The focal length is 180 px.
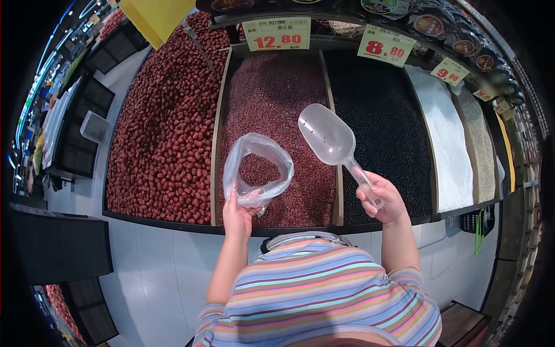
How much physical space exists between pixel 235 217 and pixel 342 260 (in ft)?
0.78

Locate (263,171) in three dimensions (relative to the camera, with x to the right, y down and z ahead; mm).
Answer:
(-51, -24, 526)

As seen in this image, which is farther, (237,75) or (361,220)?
(237,75)

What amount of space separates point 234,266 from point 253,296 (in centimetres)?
14.5

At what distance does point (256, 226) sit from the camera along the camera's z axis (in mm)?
567

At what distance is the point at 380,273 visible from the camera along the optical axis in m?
0.23

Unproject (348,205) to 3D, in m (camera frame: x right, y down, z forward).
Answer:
(0.219, 0.081, 0.537)

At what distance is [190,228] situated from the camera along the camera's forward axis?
1.816 feet

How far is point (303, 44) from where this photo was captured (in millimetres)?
476

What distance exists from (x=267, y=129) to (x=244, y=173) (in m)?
0.17

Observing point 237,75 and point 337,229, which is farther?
point 237,75

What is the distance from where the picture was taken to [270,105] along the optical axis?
0.57 m

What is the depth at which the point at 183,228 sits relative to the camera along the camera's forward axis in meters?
0.55

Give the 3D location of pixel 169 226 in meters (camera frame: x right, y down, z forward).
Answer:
(-0.414, 0.174, 0.554)

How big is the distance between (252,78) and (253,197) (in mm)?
427

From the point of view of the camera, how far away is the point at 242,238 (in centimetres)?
37.8

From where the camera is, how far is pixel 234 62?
2.061 ft

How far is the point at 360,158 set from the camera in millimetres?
542

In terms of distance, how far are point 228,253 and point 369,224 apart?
0.44m

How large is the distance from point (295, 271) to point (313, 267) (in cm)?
3.0
